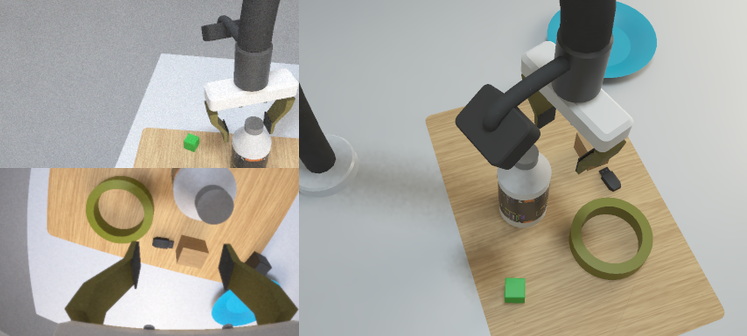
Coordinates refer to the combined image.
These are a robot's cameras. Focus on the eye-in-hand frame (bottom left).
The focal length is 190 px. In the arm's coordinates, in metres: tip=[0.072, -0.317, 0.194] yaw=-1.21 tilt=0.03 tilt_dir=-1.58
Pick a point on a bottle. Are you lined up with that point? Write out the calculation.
Bottle: pixel (199, 178)
Going straight down, the gripper lands at: (173, 192)
Offset right in the image ~ 0.016 m
Offset up in the image ~ 0.048 m
Image right, in the arm's axes = (cos(yaw), sin(yaw)) = (cos(-1.21), sin(-1.21)) = (0.353, -0.936)
Image up, in the arm's axes = (-sin(yaw), cos(yaw)) = (0.936, 0.353)
Move = offset right * image right + offset up * image up = 0.016 * (0.353, -0.936) + 0.048 * (0.936, 0.353) = (0.051, 0.002) m
New position = tip + move = (0.072, -0.317) + (0.051, 0.002) = (0.123, -0.315) m
Length of the move = sqrt(0.051**2 + 0.002**2) = 0.051 m
Lined up (within 0.02 m)? 0.051 >= 0.02, so no
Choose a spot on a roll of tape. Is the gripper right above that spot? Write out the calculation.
Roll of tape: pixel (104, 225)
Going straight down, the gripper lands at: (173, 192)
Offset right in the image ~ -0.108 m
Offset up in the image ~ -0.050 m
Image right, in the arm's axes = (cos(yaw), sin(yaw)) = (cos(-1.21), sin(-1.21)) = (0.353, -0.936)
Image up, in the arm's axes = (-sin(yaw), cos(yaw)) = (0.936, 0.353)
Move = offset right * image right + offset up * image up = -0.108 * (0.353, -0.936) + (-0.050) * (0.936, 0.353) = (-0.085, 0.083) m
New position = tip + move = (0.072, -0.317) + (-0.085, 0.083) = (-0.013, -0.234) m
Length of the move = sqrt((-0.085)**2 + 0.083**2) = 0.119 m
Lined up (within 0.02 m)? 0.119 >= 0.02, so no
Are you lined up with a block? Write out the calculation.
Block: pixel (191, 252)
Going straight down, the gripper lands at: (173, 192)
Offset right in the image ~ 0.028 m
Offset up in the image ~ -0.081 m
Image right, in the arm's axes = (cos(yaw), sin(yaw)) = (cos(-1.21), sin(-1.21)) = (0.353, -0.936)
Image up, in the arm's axes = (-sin(yaw), cos(yaw)) = (0.936, 0.353)
Move = offset right * image right + offset up * image up = 0.028 * (0.353, -0.936) + (-0.081) * (0.936, 0.353) = (-0.066, -0.055) m
New position = tip + move = (0.072, -0.317) + (-0.066, -0.055) = (0.006, -0.372) m
Length of the move = sqrt((-0.066)**2 + (-0.055)**2) = 0.086 m
Lined up (within 0.02 m)? 0.086 >= 0.02, so no
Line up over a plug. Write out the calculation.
Plug: pixel (163, 242)
Going straight down, the gripper lands at: (173, 192)
Offset right in the image ~ -0.015 m
Offset up in the image ~ -0.082 m
Image right, in the arm's axes = (cos(yaw), sin(yaw)) = (cos(-1.21), sin(-1.21)) = (0.353, -0.936)
Image up, in the arm's axes = (-sin(yaw), cos(yaw)) = (0.936, 0.353)
Move = offset right * image right + offset up * image up = -0.015 * (0.353, -0.936) + (-0.082) * (0.936, 0.353) = (-0.082, -0.015) m
New position = tip + move = (0.072, -0.317) + (-0.082, -0.015) = (-0.010, -0.332) m
Length of the move = sqrt((-0.082)**2 + (-0.015)**2) = 0.083 m
Lined up to begin with (within 0.02 m)? 0.083 >= 0.02, so no
